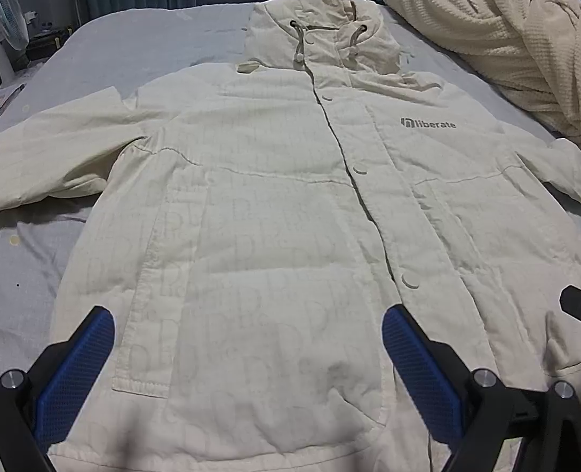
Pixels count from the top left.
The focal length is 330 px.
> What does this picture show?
A cream jacket with a high collar and drawstrings is spread out on a grey surface, with a gripper's two blue-padded fingers reaching in from the bottom.
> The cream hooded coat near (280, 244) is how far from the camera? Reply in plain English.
The camera is 225 mm from the cream hooded coat near (280, 244).
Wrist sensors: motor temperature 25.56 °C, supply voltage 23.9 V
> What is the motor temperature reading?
25.56 °C
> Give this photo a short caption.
Cream jacket laid out flat before a gripper
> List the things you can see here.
A cream jacket, a grey sheet-like surface, a bundle of cream textured fabric and two gripper fingers with blue pads.
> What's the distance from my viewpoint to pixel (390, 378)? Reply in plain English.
Approximately 171 mm.
